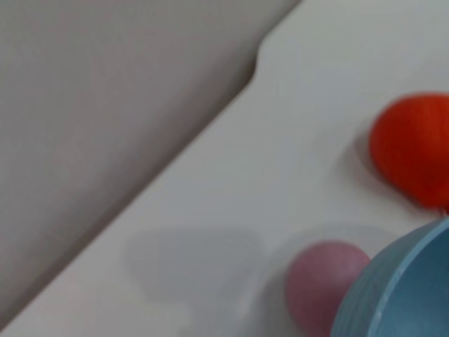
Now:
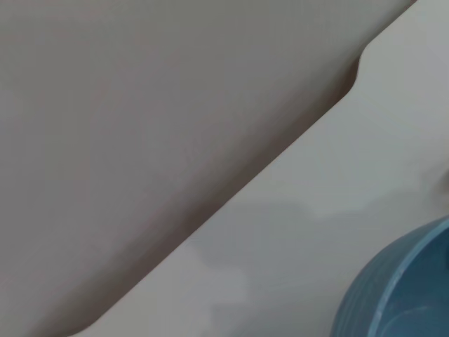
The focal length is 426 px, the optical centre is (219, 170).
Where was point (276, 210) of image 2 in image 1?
[189, 204]
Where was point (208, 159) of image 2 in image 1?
[116, 155]
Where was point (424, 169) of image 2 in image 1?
[327, 154]
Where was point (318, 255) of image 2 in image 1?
[230, 243]
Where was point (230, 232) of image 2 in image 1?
[142, 229]
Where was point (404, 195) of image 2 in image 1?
[309, 180]
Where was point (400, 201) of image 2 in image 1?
[305, 185]
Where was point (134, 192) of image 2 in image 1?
[31, 191]
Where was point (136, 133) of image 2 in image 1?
[26, 124]
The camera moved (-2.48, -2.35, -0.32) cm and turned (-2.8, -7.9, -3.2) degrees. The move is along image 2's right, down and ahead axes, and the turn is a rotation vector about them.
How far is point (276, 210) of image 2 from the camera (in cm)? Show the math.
Same point in image 1: (189, 204)
Lens distortion: small
Without the rotation = (189, 204) rotated by (2.8, 7.9, 3.2) degrees = (247, 183)
Disparity in x = 247 - 276 = -29 px
Pixels from centre = 247 - 219 = 28 px
Depth = (focal length * move right - pixels from centre * move ahead) / disparity = (426 * (-2.48) - 28 * (-0.32)) / (-29) = (-1056.48 - (-8.96)) / (-29) = -1047.52 / (-29) = 36.1 cm
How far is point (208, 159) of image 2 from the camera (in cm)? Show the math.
Same point in image 1: (116, 155)
Lens distortion: small
Without the rotation = (116, 155) rotated by (2.8, 7.9, 3.2) degrees = (178, 131)
Disparity in x = 178 - 208 = -30 px
Pixels from centre = 178 - 219 = -41 px
Depth = (focal length * move right - pixels from centre * move ahead) / disparity = (426 * (-2.48) - (-41) * (-0.32)) / (-30) = (-1056.48 - 13.12) / (-30) = -1069.6 / (-30) = 35.7 cm
